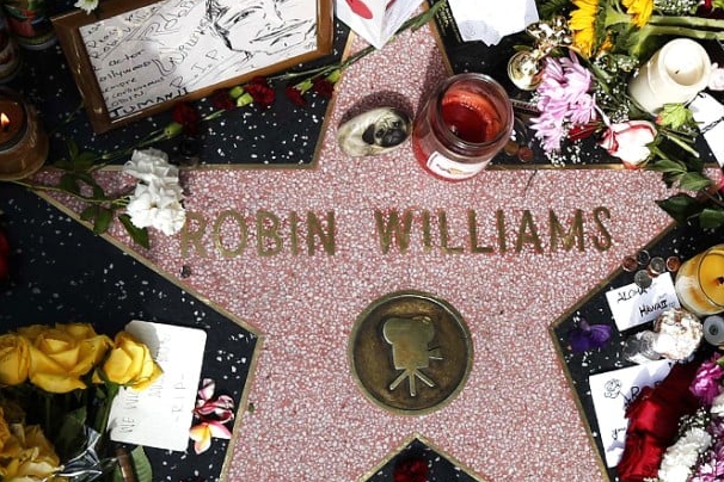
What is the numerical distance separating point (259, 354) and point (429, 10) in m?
0.52

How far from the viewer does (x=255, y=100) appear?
1.20 meters

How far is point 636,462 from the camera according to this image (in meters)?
1.14

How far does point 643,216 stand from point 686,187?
0.07 metres

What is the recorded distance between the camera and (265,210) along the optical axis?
1.20m

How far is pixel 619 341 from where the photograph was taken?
1.22m

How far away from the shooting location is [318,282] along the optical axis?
1190 millimetres

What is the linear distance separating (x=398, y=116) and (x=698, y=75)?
15.8 inches

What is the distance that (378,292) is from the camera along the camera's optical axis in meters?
1.20

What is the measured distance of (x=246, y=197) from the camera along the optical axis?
1.20m

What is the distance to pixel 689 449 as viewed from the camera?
3.58 ft

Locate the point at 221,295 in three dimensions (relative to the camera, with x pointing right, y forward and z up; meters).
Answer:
(-0.18, 1.18, -0.07)

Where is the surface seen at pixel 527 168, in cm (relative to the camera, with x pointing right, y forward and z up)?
(23, 124, 10)

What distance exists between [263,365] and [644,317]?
20.2 inches

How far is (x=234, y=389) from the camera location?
3.81 feet

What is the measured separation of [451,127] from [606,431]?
45 centimetres

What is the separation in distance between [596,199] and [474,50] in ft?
0.87

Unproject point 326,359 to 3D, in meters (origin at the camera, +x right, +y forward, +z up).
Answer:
(-0.04, 1.18, -0.15)
